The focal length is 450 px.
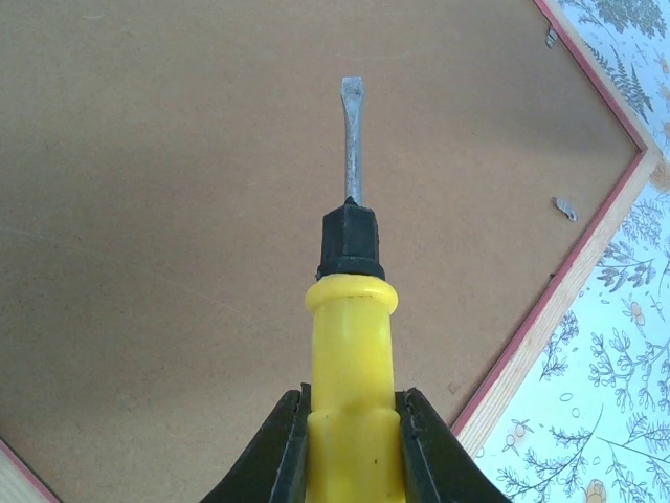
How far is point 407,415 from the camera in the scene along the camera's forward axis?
0.245ft

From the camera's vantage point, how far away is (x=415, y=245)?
234 mm

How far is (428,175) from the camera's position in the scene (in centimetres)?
25.0

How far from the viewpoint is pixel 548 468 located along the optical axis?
0.250 meters

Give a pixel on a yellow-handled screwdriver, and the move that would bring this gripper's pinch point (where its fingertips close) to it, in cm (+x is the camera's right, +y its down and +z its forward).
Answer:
(353, 346), offset (0.0, -1.7, -1.3)

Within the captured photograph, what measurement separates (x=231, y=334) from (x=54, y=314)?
6.5 cm

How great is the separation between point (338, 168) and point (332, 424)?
166mm

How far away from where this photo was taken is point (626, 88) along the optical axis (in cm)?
38.9

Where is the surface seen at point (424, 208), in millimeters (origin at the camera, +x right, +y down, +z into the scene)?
(48, -23, 243)

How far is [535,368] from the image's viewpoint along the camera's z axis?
26.4cm

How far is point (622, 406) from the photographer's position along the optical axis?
0.287m

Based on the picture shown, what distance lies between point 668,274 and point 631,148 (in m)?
0.103

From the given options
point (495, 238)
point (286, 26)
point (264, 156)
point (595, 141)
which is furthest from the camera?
point (595, 141)

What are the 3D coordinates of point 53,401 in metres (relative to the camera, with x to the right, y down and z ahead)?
(-0.099, 0.053, 0.160)

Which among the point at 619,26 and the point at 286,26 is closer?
the point at 286,26

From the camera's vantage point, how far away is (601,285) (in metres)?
0.308

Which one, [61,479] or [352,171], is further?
[61,479]

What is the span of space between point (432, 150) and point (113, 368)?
19.1cm
